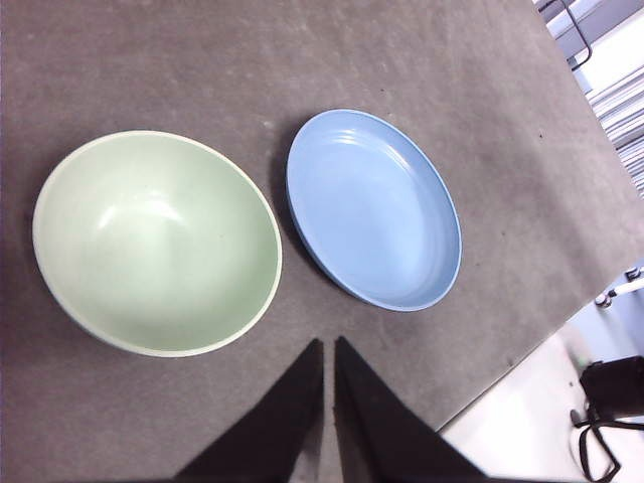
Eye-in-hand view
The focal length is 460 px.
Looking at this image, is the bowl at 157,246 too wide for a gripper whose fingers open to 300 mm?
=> no
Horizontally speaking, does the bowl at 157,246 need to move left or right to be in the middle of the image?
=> right
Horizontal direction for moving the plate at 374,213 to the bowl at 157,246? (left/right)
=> left
